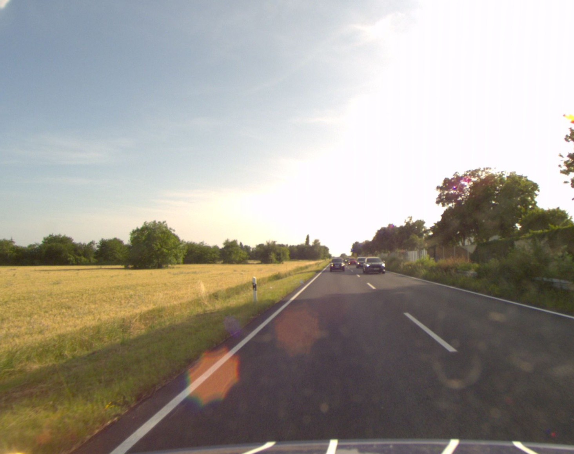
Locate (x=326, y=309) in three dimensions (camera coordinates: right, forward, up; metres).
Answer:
(1.36, 11.50, -2.72)

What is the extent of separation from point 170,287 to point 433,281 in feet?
57.4

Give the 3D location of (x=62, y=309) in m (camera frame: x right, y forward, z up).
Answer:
(-9.26, 16.14, -3.55)

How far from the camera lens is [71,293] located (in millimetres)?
22318

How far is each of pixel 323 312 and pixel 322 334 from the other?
131 inches

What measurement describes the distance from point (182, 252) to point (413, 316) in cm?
7291

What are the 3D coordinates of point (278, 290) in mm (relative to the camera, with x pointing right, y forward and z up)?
(-338, 19042, -3433)

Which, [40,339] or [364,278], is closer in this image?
[40,339]

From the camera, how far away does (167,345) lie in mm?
7342

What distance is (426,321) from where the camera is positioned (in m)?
8.53

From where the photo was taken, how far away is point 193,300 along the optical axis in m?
18.4

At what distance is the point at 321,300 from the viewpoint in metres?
14.0

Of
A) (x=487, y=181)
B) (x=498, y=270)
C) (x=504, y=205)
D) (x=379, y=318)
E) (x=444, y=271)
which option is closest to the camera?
(x=379, y=318)

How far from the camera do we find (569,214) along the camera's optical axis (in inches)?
1409

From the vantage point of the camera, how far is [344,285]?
21.0 meters

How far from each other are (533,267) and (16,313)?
19052mm

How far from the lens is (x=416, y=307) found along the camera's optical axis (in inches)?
428

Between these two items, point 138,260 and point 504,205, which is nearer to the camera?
point 504,205

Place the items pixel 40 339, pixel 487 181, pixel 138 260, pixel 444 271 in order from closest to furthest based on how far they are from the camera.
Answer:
pixel 40 339
pixel 444 271
pixel 487 181
pixel 138 260

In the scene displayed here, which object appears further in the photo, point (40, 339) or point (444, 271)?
point (444, 271)

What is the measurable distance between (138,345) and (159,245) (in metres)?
68.6

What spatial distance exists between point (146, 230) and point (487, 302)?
73259 millimetres

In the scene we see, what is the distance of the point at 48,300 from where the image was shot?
1922 cm
